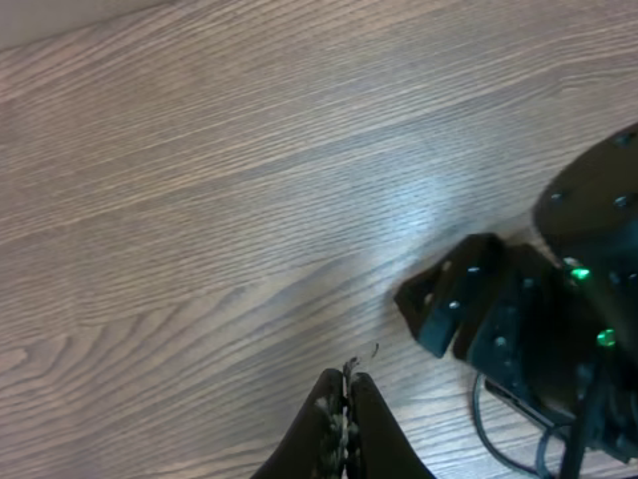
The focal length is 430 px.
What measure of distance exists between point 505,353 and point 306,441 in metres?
0.16

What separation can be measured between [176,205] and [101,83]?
0.13 meters

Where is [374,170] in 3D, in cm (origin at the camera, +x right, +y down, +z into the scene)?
(4.6, -5.6, 35.0)

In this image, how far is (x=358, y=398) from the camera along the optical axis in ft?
0.26

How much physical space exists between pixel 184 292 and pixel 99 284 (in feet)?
0.24

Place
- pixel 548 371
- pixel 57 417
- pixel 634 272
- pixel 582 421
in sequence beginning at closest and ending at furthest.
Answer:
pixel 634 272 < pixel 582 421 < pixel 548 371 < pixel 57 417

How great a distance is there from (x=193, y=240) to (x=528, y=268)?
26.1cm

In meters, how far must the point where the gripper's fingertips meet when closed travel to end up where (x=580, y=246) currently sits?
0.07

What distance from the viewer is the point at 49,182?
382mm

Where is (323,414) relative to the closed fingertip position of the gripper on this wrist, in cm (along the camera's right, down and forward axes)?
(-0.5, -0.5, -2.4)

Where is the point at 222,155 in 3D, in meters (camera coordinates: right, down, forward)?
(-0.079, -0.070, 0.367)

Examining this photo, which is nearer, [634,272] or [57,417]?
[634,272]

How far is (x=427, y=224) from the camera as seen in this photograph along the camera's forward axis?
34.2 cm

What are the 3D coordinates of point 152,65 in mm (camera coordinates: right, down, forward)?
(-143, -149, 381)

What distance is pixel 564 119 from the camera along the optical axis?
336 millimetres

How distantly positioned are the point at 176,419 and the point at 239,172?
0.673 feet

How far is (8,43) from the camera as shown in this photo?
391mm

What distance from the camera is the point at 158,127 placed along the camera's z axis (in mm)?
375

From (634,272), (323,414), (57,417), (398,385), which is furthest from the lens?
(57,417)

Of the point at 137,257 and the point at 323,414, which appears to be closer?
the point at 323,414

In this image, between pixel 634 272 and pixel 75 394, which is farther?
pixel 75 394

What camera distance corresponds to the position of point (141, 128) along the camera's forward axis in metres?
0.38

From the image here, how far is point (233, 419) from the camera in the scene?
1.135ft

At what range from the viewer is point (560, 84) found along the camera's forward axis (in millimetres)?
339

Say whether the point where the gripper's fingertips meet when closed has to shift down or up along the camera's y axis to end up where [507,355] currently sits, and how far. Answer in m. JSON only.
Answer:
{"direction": "down", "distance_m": 0.020}

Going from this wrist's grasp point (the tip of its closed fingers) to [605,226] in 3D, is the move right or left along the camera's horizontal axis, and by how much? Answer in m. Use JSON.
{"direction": "right", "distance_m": 0.065}

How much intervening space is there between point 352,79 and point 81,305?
0.29m
